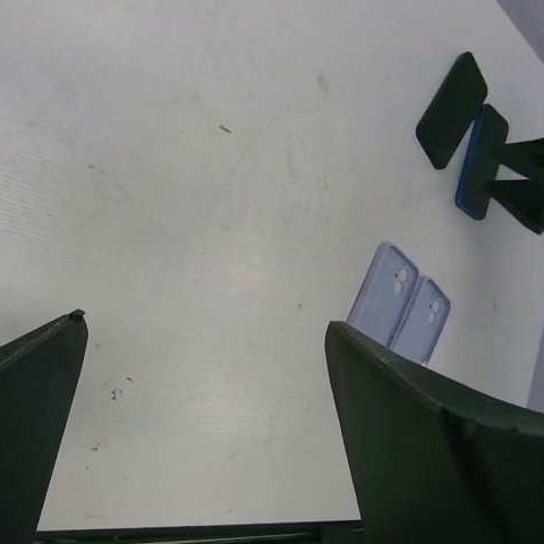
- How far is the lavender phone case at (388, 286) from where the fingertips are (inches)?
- about 16.5 inches
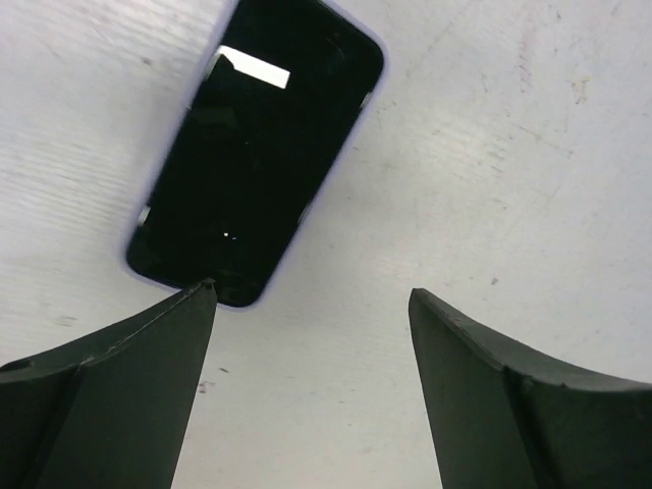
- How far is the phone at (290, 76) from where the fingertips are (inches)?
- about 4.0 inches
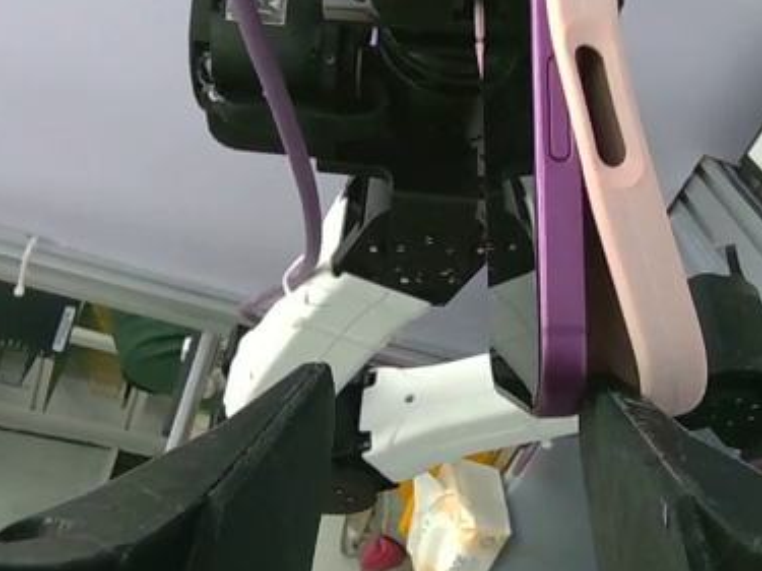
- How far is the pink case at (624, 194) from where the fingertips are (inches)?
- about 1.9 inches
